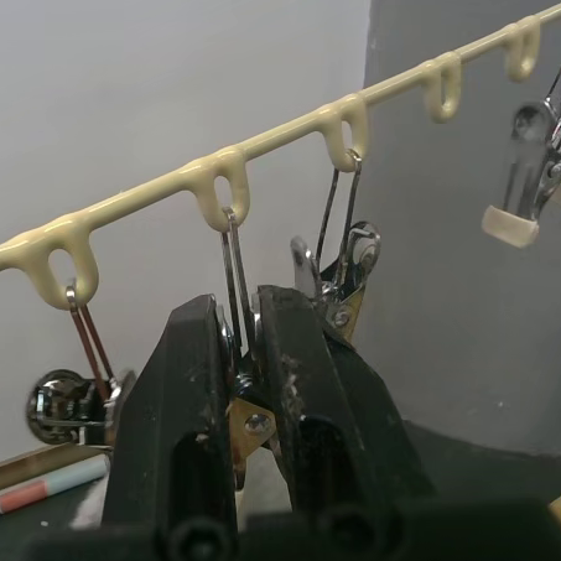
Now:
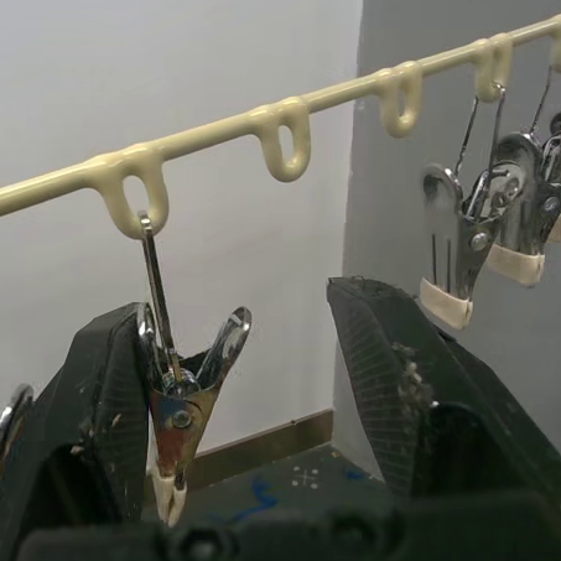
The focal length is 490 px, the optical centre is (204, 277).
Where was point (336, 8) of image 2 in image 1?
out of view
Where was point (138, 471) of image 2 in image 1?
on the gripper
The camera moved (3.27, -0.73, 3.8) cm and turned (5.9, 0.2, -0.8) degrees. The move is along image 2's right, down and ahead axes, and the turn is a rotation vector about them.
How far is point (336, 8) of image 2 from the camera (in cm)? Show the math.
In image 1: out of view, so can't triangulate
Estimated depth ≈ 80.1 cm
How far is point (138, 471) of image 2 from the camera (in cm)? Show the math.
In image 1: it moves with the camera, so can't triangulate
Estimated depth ≈ 8.6 cm
